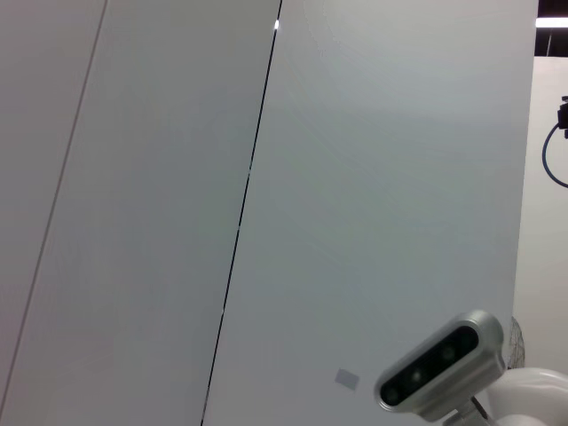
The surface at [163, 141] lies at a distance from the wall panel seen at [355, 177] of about 307 millimeters.
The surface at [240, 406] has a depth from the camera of 766 millimeters.
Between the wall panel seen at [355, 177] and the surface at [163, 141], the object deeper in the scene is the wall panel seen at [355, 177].
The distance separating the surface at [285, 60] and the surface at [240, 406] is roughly 527 millimeters.
